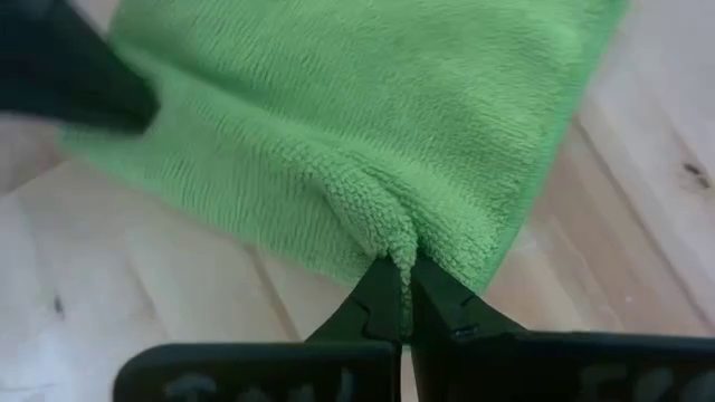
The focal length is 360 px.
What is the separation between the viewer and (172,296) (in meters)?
0.14

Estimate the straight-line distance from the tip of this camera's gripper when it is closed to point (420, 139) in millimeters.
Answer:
43

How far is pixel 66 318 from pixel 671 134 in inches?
9.17

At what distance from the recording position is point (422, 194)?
113 millimetres

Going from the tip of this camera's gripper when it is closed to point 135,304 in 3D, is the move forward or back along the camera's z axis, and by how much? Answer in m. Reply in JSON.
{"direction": "forward", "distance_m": 0.027}

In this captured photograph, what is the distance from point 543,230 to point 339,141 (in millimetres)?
77

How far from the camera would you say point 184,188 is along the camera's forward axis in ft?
0.40

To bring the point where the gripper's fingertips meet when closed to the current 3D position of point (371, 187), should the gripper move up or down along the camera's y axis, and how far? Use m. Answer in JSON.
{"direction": "up", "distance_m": 0.023}

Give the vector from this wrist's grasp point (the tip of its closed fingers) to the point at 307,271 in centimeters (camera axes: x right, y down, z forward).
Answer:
(-2.9, 0.6, 2.1)

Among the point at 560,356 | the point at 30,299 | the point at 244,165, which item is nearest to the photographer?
the point at 560,356

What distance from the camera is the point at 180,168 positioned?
12.2cm

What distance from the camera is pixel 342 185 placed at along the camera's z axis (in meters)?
0.11

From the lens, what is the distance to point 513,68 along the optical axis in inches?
4.91

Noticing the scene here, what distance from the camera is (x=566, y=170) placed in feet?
0.42

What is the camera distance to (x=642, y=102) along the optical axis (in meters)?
0.13

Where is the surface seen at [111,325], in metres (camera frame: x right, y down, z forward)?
(-0.094, 0.047, 0.137)

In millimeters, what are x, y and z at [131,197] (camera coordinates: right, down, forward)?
(-89, -2, 141)

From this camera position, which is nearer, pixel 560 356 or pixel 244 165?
pixel 560 356

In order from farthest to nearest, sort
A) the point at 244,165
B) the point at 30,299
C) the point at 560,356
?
1. the point at 30,299
2. the point at 244,165
3. the point at 560,356

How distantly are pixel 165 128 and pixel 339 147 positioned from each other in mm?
59

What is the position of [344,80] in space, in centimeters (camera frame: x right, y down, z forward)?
(-0.5, -4.2, 12.6)

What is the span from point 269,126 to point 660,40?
0.14 m

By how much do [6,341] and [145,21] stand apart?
13.3cm

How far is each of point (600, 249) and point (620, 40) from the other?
0.249ft

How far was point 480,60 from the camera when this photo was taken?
0.13 metres

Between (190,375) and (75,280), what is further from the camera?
(75,280)

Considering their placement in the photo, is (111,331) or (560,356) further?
(111,331)
